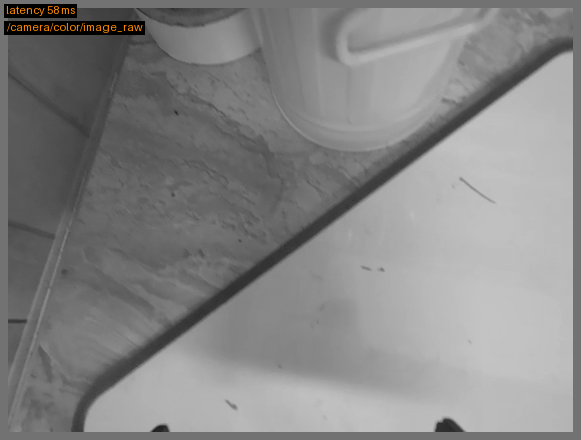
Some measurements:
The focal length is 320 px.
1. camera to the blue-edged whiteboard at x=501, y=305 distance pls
13.1 cm
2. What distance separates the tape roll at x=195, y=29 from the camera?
16.5 cm
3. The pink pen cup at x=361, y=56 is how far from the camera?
10.2 cm
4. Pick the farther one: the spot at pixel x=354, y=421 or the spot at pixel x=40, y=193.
the spot at pixel x=40, y=193
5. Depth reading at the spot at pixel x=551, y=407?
11.8 cm
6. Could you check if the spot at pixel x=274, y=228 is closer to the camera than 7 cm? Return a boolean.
false
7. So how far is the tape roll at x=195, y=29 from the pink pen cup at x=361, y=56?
9.9 cm
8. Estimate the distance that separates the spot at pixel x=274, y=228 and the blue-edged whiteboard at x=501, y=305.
10.4 cm
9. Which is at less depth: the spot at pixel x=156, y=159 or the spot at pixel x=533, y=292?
the spot at pixel x=533, y=292
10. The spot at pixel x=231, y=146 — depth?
17.0 cm
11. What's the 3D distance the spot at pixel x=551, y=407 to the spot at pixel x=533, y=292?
4.3 cm
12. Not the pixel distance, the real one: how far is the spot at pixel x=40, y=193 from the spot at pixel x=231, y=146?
11.8 cm
